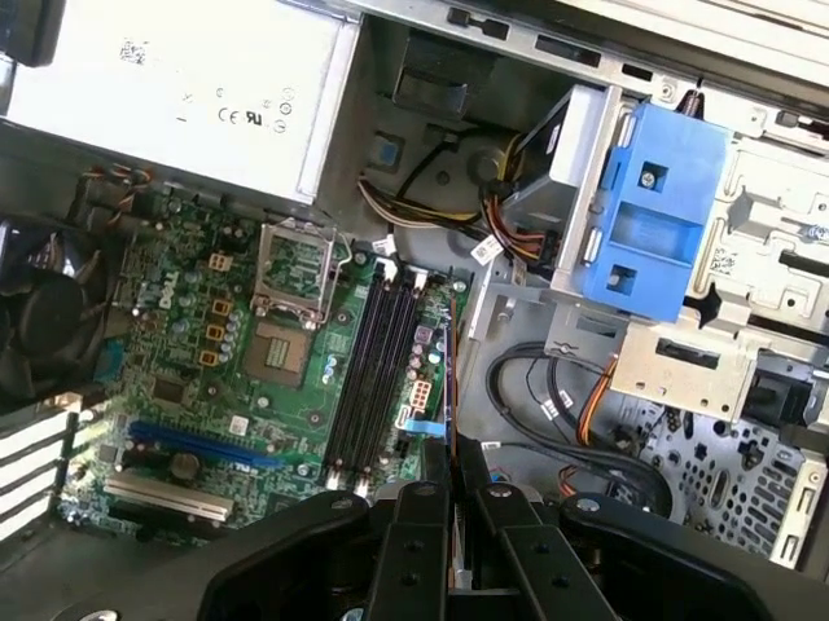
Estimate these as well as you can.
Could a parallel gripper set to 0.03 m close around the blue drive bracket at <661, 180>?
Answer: no
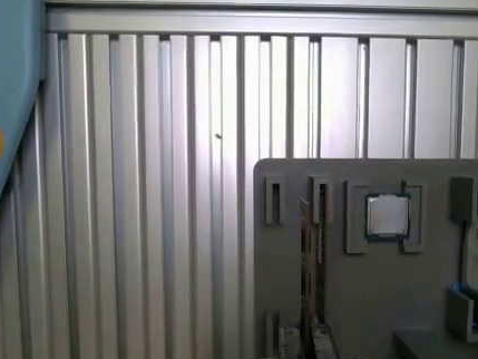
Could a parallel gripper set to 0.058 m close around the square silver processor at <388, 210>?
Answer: yes
